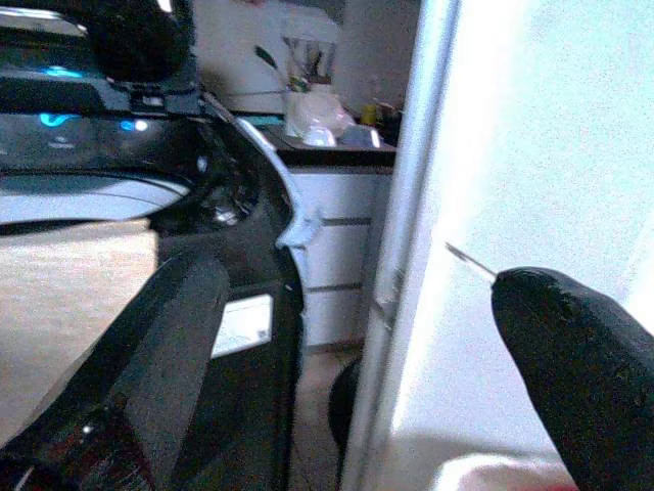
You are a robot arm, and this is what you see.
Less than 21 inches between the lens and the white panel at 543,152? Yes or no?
yes
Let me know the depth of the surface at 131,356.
Approximately 2.5 inches.
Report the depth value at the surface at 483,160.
11.6 inches.
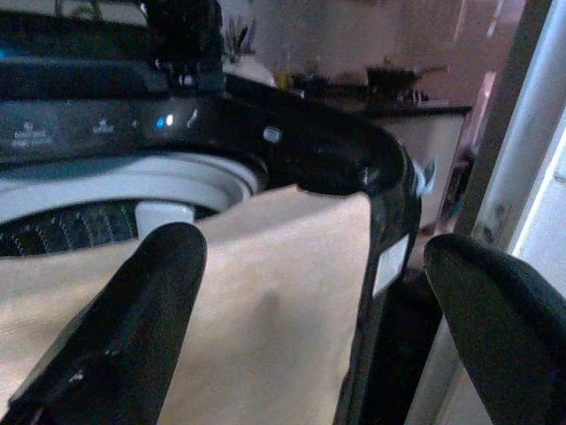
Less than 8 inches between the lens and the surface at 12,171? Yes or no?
no
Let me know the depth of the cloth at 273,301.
Approximately 8.9 inches.
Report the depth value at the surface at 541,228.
15.4 inches.
